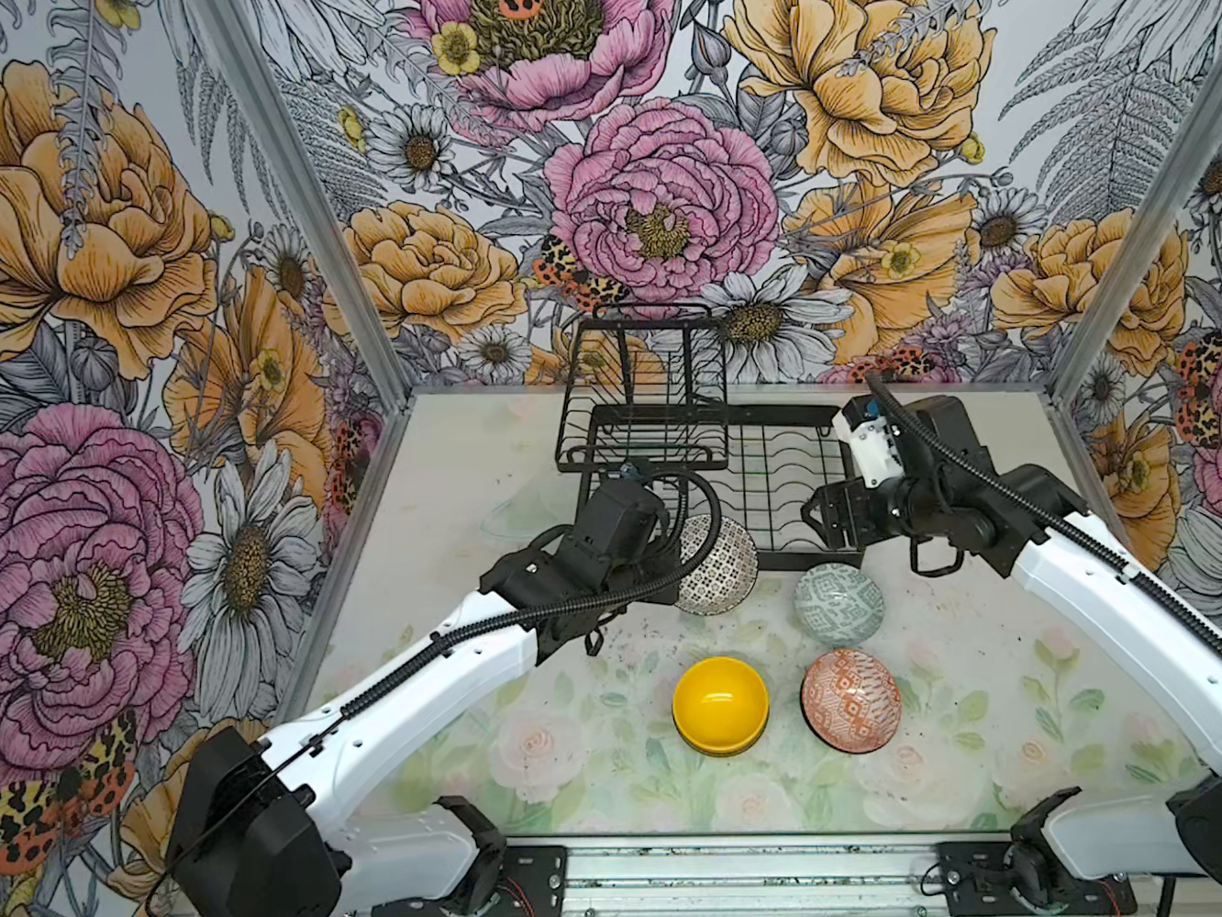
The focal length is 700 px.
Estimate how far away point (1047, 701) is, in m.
0.887
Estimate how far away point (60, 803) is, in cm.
61.3
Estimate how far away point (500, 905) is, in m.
0.737
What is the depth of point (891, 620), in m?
0.940
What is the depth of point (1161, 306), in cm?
101.6
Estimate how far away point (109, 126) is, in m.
0.665
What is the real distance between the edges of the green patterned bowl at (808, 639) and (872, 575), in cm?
12.2
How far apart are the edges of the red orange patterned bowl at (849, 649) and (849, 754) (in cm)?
11.9
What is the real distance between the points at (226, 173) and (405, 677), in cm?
71.6
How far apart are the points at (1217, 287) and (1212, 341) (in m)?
0.069
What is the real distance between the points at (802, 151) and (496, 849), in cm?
90.8
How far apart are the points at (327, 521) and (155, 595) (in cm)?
34.0
